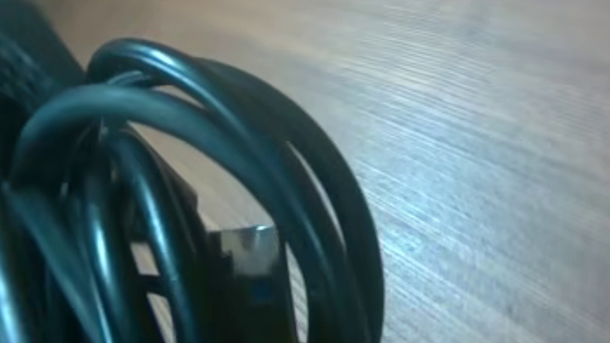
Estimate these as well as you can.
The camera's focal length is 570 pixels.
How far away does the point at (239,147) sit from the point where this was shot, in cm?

The depth is 8.2 centimeters.

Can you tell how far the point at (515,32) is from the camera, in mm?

335 millimeters.

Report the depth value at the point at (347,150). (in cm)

It's 36.0 centimeters away.

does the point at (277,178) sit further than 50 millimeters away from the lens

yes

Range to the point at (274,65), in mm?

Close to 439 millimeters.

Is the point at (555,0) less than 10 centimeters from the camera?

no

